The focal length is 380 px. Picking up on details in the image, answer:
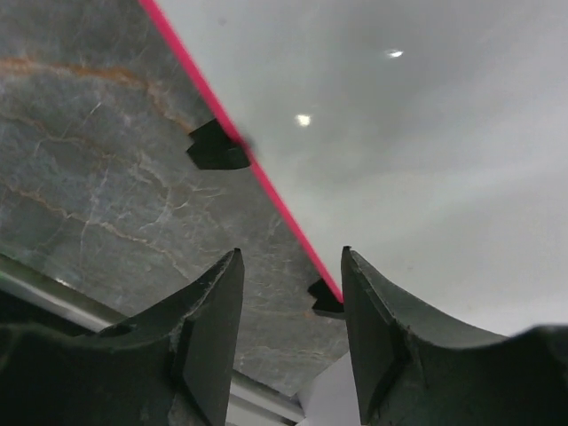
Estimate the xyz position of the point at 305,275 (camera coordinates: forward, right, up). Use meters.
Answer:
(0.287, 0.016, -0.047)

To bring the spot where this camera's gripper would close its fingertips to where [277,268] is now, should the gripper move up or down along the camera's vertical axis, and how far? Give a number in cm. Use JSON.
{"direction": "down", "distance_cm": 2.2}

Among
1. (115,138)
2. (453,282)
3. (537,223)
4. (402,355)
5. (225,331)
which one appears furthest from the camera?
(453,282)

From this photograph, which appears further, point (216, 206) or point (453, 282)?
point (453, 282)

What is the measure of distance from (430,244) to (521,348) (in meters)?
0.259

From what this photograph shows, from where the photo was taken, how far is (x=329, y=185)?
0.245 metres

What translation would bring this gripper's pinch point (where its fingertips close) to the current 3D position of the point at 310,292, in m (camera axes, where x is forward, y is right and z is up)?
(0.149, 0.017, -0.045)

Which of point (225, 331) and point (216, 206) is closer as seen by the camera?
point (225, 331)

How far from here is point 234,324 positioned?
12.9cm

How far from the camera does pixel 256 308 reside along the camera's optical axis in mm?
288

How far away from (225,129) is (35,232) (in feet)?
0.366

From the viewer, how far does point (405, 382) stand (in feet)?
0.203

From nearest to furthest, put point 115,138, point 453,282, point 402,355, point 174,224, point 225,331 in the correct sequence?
point 402,355
point 225,331
point 115,138
point 174,224
point 453,282

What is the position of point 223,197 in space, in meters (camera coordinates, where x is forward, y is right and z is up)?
(0.227, -0.036, 0.009)

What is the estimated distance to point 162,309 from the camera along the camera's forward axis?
89 millimetres

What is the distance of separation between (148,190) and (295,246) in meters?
0.106

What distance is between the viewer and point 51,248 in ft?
0.680

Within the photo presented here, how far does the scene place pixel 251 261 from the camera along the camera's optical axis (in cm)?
26.1

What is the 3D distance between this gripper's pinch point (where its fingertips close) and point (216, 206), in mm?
93

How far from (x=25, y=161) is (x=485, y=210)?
27.8 centimetres

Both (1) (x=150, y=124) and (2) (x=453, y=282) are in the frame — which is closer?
(1) (x=150, y=124)

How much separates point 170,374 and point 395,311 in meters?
0.048

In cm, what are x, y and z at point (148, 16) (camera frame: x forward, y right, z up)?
(16.8, -5.9, 8.5)

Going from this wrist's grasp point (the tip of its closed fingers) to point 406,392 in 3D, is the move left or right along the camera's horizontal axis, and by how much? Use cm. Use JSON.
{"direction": "right", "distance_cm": 1.7}

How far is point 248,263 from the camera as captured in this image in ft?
0.854

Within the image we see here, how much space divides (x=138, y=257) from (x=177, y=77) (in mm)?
108

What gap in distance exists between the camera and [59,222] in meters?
0.201
